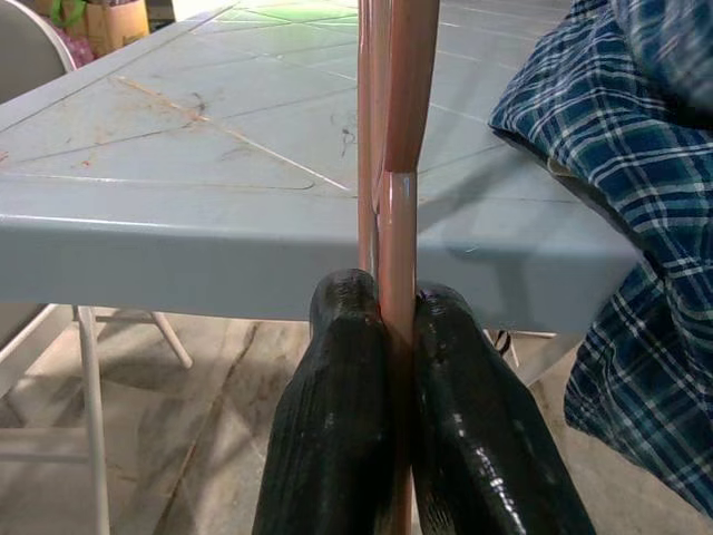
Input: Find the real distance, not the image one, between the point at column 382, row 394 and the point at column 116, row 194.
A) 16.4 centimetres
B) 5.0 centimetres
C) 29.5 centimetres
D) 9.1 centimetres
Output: A)
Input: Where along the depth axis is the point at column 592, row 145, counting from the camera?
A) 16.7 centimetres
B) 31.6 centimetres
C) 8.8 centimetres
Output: A)
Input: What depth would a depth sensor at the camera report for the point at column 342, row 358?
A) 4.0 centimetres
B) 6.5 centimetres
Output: B)
